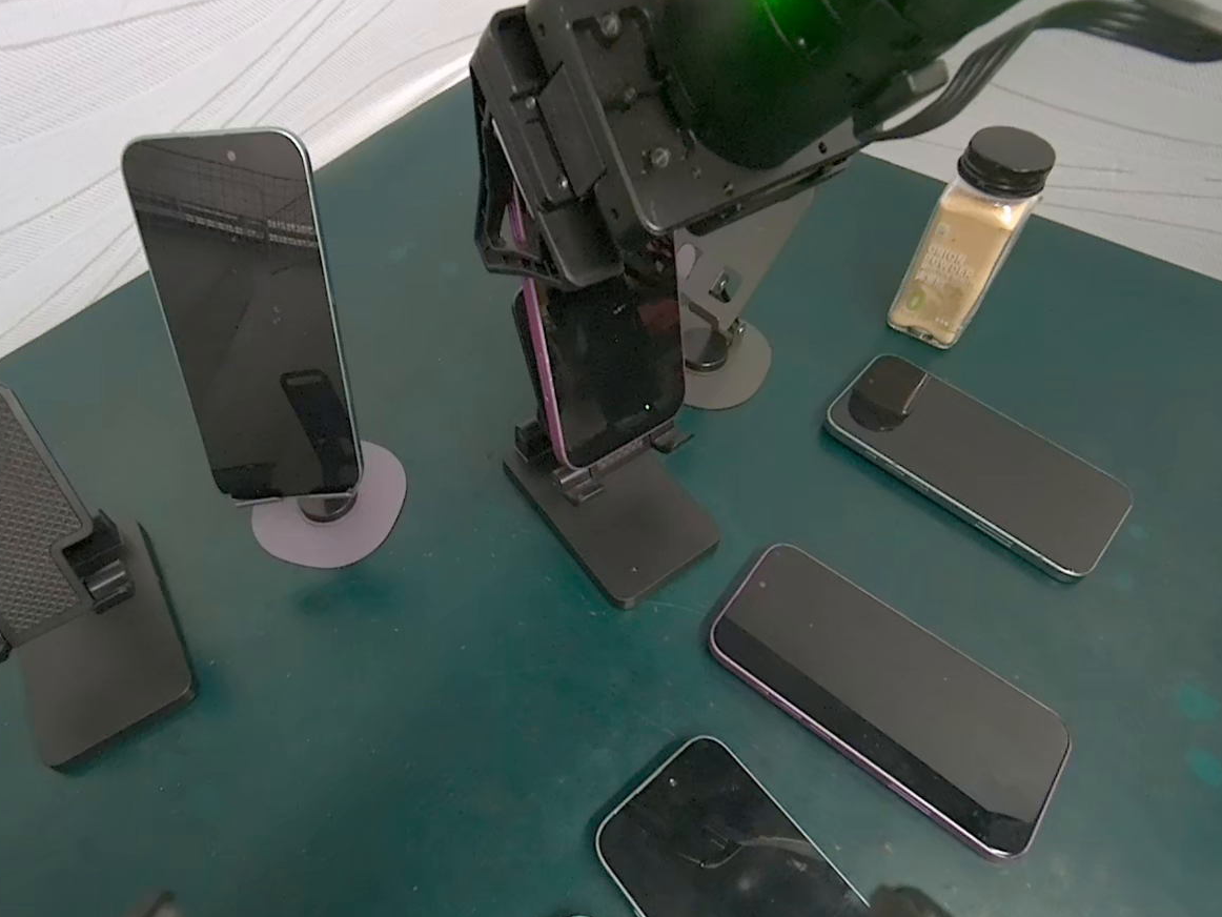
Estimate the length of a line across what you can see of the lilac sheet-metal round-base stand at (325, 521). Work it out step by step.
Real size ≈ 8.3 cm
Endpoints: (270, 554), (404, 476)
Size in pixels = √((404 - 270)² + (554 - 476)²) = 155 px
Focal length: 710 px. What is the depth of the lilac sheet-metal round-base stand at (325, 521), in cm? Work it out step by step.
Distance = focal length · real size / size in pixels = 710 · 8.3 / 155 = 38.0 cm
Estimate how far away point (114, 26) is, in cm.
44.4
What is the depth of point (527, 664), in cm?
34.1
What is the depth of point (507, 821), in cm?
30.2
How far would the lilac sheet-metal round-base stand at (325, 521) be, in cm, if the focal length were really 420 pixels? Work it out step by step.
Distance = focal length · real size / size in pixels = 420 · 8.3 / 155 = 22.5 cm
